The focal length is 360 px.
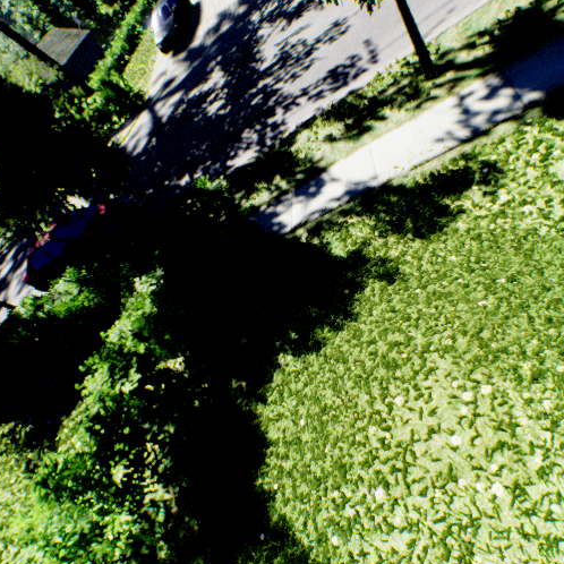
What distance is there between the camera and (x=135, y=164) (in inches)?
638

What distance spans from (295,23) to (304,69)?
143 inches

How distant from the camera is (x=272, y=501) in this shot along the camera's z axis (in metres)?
3.91

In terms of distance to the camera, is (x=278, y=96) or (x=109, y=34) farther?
(x=109, y=34)

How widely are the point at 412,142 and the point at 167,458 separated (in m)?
5.88

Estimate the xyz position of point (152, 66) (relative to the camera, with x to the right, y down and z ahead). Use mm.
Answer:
(-8187, -13897, 23918)

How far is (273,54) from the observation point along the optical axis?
1205cm

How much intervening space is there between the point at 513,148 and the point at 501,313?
2435 millimetres

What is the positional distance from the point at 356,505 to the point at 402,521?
1.56ft

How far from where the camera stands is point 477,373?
11.0 feet

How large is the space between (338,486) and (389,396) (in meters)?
1.00

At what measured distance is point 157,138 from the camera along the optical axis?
15958 mm

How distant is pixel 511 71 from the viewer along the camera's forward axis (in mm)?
5105

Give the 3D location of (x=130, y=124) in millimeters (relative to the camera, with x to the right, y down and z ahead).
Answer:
(-8185, -8716, 20601)

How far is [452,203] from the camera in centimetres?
468

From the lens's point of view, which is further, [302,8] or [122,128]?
[122,128]

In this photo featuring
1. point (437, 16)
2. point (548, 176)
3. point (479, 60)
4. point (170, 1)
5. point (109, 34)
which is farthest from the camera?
point (109, 34)

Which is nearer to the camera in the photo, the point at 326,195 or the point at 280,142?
the point at 326,195

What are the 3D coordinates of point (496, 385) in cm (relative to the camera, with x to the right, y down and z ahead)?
(196, 94, 315)

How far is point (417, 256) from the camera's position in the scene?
14.8 feet

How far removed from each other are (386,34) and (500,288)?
7329 millimetres

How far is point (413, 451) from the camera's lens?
328cm

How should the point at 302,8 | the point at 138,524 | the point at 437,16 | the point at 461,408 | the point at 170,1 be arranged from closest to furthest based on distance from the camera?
1. the point at 461,408
2. the point at 138,524
3. the point at 437,16
4. the point at 302,8
5. the point at 170,1
